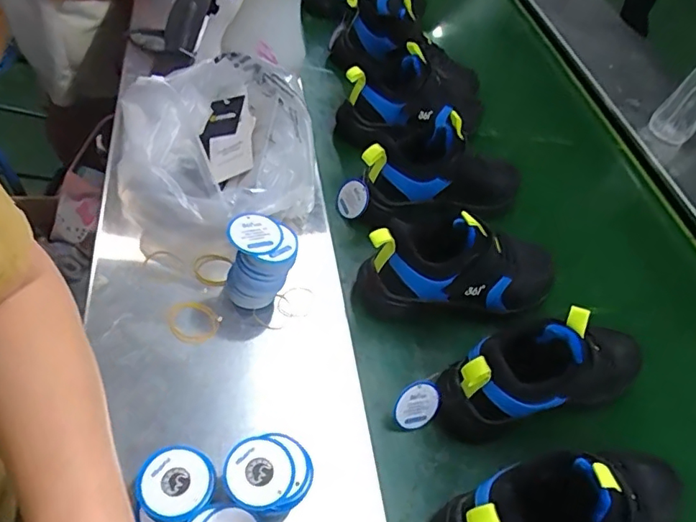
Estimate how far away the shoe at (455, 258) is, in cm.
56.7
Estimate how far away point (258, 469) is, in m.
0.373
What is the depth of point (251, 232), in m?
0.477
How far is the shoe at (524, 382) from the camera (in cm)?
51.2
